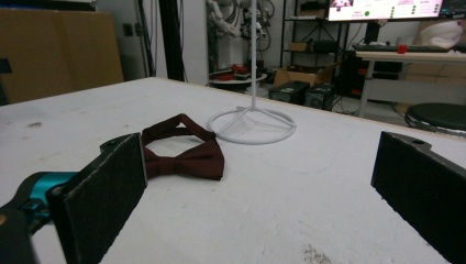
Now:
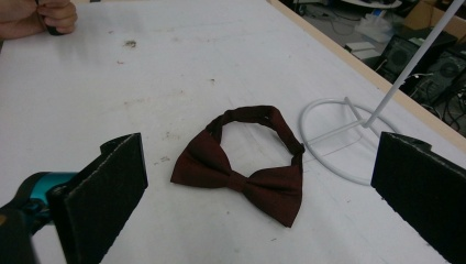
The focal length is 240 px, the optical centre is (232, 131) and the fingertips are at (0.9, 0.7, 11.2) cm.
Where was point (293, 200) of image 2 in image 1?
[218, 160]
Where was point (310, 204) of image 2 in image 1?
[233, 163]
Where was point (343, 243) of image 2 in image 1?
[267, 174]
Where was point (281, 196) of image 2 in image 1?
[207, 159]
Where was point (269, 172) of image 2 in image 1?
[191, 149]
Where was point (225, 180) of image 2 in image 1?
[157, 165]
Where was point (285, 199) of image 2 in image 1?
[210, 160]
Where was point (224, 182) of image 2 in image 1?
[156, 167]
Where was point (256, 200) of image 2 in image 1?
[188, 170]
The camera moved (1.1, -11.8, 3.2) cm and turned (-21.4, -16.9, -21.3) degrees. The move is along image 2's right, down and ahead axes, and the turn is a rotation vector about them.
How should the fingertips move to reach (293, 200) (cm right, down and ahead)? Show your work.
In image 1: (218, 160)
Lens distortion: small
Without the rotation = (218, 160) rotated by (21.4, 16.9, 21.3) degrees = (297, 76)
Parallax in y = 76 - 200 = -124 px
Pixels from centre = 76 - 131 = -55 px
Depth = (focal length * move down - pixels from centre * move ahead) / parallax = (240 * (-11.8) - (-55) * 3.2) / (-124) = (-2832 - (-176)) / (-124) = -2656 / (-124) = 21.4 cm
Right of the camera = (x - centre x) * depth / focal length = (293 - 232) * 21.4 / 240 = 5.4 cm
Down from the camera = (y - centre y) * depth / focal length = (200 - 131) * 21.4 / 240 = 6.2 cm
From the fingertips = (right, down, depth) - fingertips = (5.4, 6.2, 21.4) - (0.9, 0.7, 11.2) = (4.5, 5.5, 10.2) cm
Between the fingers? no
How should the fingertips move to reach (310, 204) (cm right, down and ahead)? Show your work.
In image 1: (233, 163)
Lens distortion: small
Without the rotation = (233, 163) rotated by (21.4, 16.9, 21.3) degrees = (311, 85)
Parallax in y = 85 - 204 = -119 px
Pixels from centre = 85 - 131 = -46 px
Depth = (focal length * move down - pixels from centre * move ahead) / parallax = (240 * (-11.8) - (-46) * 3.2) / (-119) = (-2832 - (-147.2)) / (-119) = -2684.8 / (-119) = 22.6 cm
Right of the camera = (x - centre x) * depth / focal length = (310 - 232) * 22.6 / 240 = 7.3 cm
Down from the camera = (y - centre y) * depth / focal length = (204 - 131) * 22.6 / 240 = 6.9 cm
From the fingertips = (right, down, depth) - fingertips = (7.3, 6.9, 22.6) - (0.9, 0.7, 11.2) = (6.4, 6.2, 11.4) cm
Between the fingers? no
